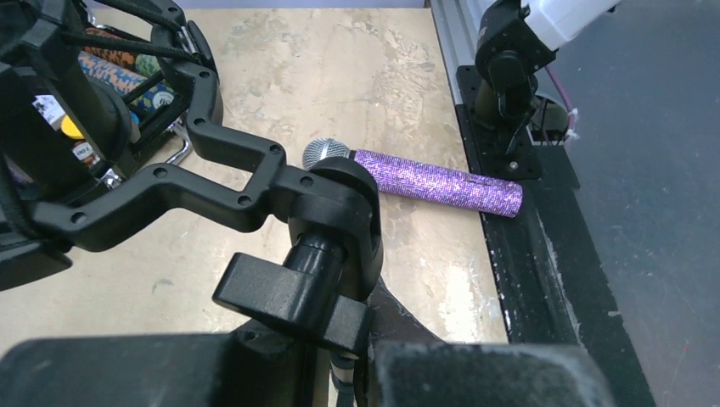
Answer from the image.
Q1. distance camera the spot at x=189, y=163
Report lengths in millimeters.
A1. 438 mm

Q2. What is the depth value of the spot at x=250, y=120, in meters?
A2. 0.476 m

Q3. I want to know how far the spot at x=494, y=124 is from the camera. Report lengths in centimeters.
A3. 45.3 cm

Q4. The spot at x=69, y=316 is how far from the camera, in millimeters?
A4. 342 mm

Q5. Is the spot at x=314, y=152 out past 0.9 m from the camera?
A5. no

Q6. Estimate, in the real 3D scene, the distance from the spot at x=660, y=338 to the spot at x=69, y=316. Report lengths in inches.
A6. 22.0 in

